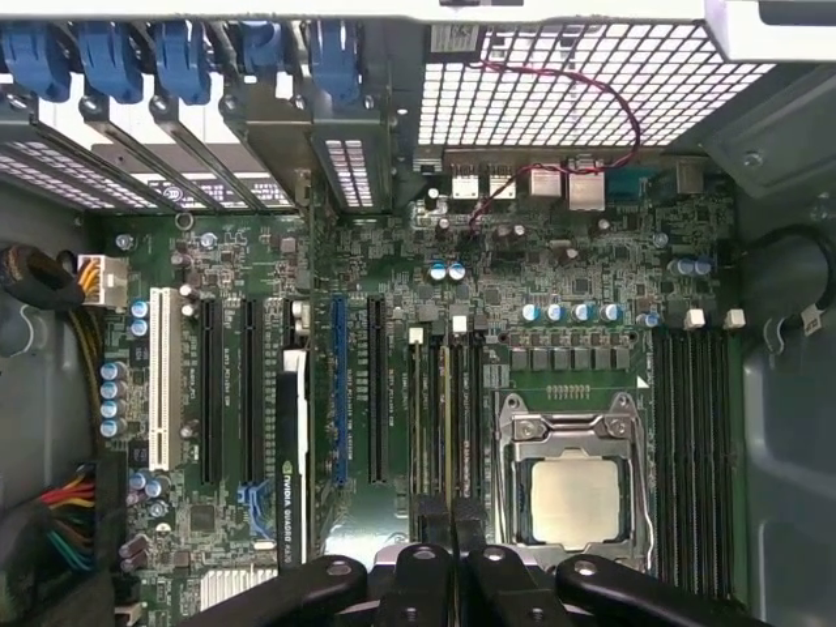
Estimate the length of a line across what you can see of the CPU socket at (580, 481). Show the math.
Actual size ≈ 7.4 cm
Edges: (496, 482), (645, 481)
Size in pixels = sqrt((645 - 496)^2 + (482 - 481)^2) = 149 px
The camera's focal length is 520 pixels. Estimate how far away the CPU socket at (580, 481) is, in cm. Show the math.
Distance from the camera = focal length * actual size / size in pixels = 520 * 7.4 / 149 = 25.8 cm
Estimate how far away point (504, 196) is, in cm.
24.8
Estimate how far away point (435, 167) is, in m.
0.237
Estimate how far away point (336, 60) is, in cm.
13.7
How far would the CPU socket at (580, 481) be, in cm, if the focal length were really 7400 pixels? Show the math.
Distance from the camera = focal length * actual size / size in pixels = 7400 * 7.4 / 149 = 367.5 cm
